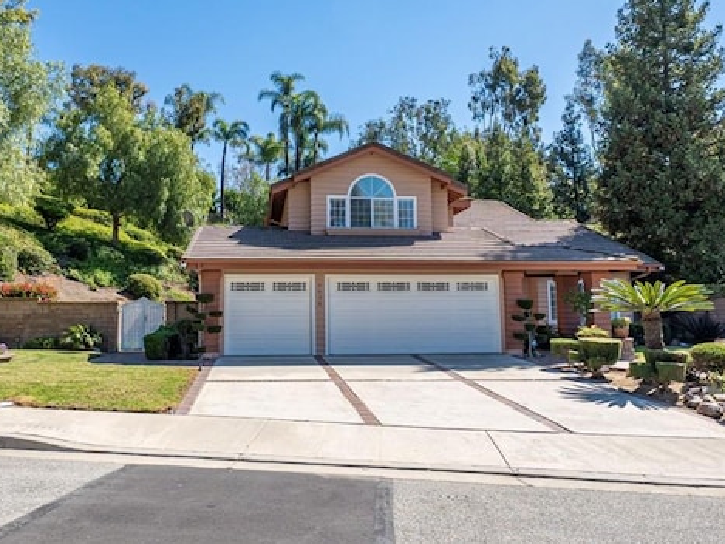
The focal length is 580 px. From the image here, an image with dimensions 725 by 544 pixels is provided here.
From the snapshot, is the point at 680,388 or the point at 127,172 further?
the point at 127,172

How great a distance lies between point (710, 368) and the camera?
1116 cm

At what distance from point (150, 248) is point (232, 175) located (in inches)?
549

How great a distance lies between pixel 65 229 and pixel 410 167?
61.7 ft

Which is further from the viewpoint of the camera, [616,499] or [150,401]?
[150,401]

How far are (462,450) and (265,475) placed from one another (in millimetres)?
2408

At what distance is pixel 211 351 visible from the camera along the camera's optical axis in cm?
1502

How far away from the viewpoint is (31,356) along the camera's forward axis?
13696 mm

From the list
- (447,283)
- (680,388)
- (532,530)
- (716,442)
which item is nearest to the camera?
(532,530)

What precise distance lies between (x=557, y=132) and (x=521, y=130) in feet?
8.45

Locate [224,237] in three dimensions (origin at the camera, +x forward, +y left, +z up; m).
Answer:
(17.13, 4.16, 1.05)

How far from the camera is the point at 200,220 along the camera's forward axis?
3006 cm

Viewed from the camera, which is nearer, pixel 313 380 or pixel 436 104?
pixel 313 380

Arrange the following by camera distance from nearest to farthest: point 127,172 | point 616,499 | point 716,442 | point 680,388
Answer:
1. point 616,499
2. point 716,442
3. point 680,388
4. point 127,172

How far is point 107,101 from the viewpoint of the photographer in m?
27.8

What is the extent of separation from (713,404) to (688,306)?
2918 mm

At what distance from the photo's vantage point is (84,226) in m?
29.4

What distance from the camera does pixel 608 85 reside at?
81.0 feet

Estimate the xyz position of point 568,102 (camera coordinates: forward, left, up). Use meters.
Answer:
(42.39, -14.75, 12.25)

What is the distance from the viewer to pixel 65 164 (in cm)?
2623

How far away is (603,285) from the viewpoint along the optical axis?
1318cm

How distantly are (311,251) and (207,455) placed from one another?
31.5 ft

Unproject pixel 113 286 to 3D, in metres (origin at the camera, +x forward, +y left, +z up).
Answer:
(24.32, 10.77, -0.63)
